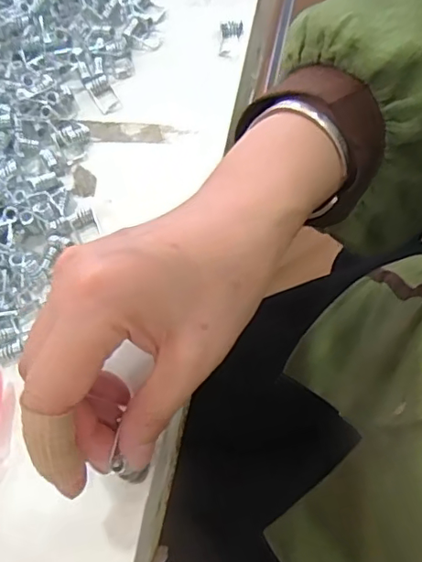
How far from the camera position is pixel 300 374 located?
0.451 m

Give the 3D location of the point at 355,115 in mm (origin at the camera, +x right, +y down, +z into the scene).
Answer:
(66, -73, 255)

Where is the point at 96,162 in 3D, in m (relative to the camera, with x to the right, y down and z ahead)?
(-0.066, -0.066, 0.326)

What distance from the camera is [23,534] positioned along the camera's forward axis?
0.231 metres

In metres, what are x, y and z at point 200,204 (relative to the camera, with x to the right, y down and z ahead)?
(-0.004, -0.029, 0.220)

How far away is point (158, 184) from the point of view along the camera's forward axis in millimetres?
317

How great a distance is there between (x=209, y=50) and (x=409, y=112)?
150mm

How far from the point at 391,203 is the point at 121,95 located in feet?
0.575

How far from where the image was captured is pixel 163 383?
205 mm

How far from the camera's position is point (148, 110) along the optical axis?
1.115 feet

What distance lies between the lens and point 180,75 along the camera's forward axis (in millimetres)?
351

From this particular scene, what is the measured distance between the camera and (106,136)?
1.101 feet

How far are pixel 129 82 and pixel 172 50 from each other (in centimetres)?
3.6

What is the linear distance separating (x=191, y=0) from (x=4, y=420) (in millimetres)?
292

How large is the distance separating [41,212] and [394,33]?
0.195 m

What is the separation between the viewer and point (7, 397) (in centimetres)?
26.3

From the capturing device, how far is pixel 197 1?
0.381m
